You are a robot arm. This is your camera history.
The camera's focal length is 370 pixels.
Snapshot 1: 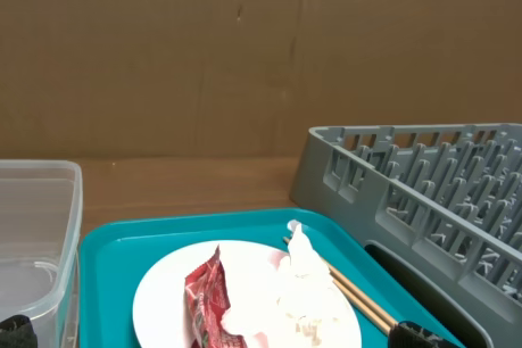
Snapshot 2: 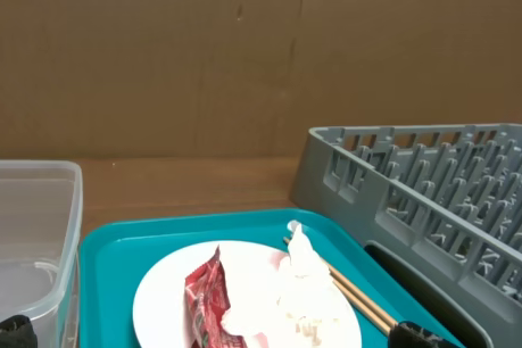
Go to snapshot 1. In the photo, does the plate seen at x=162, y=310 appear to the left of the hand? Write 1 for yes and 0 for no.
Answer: 1
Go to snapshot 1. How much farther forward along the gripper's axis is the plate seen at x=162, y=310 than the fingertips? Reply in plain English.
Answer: Around 17.2 cm to go.
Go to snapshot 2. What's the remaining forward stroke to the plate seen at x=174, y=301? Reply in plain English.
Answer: About 18.5 cm.
